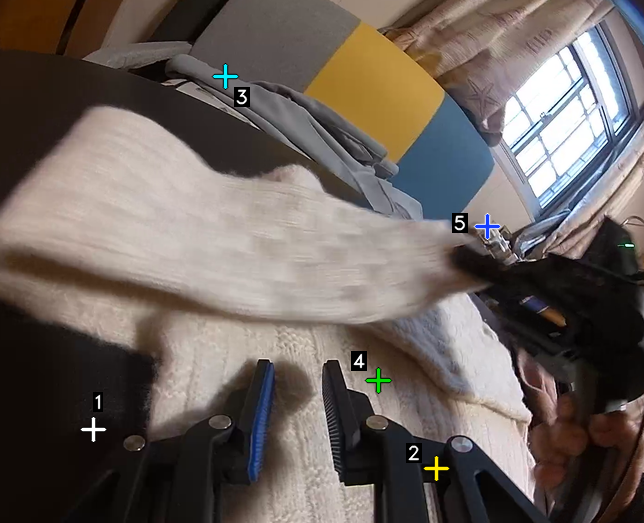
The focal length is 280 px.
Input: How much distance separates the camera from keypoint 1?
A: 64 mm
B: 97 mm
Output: A
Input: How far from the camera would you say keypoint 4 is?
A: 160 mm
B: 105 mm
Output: A
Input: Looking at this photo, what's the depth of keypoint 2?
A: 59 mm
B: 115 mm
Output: A
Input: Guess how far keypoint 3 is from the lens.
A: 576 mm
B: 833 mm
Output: A
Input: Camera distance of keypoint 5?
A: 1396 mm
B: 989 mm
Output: A
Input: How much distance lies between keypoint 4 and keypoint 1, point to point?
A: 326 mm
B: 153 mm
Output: B
